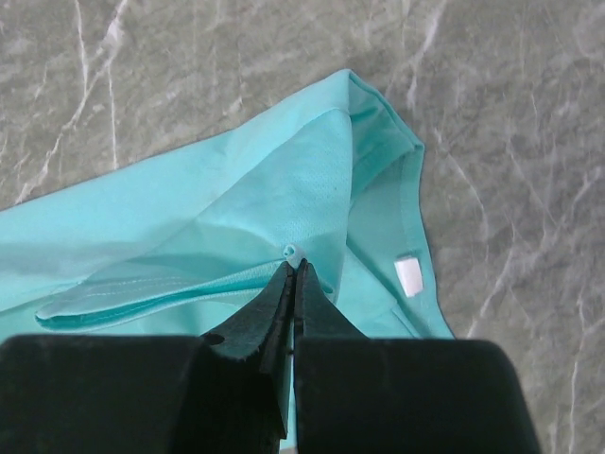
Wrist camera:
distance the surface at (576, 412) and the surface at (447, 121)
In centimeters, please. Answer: 22.8 centimeters
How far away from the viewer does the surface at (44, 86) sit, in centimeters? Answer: 27.6 centimeters from the camera.
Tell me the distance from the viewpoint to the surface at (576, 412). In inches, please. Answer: Looks like 10.4 inches.
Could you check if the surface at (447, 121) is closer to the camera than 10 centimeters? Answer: no
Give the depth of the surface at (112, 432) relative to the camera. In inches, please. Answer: The surface at (112, 432) sits about 1.1 inches away.
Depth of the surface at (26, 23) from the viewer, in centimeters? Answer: 27.1 centimeters.
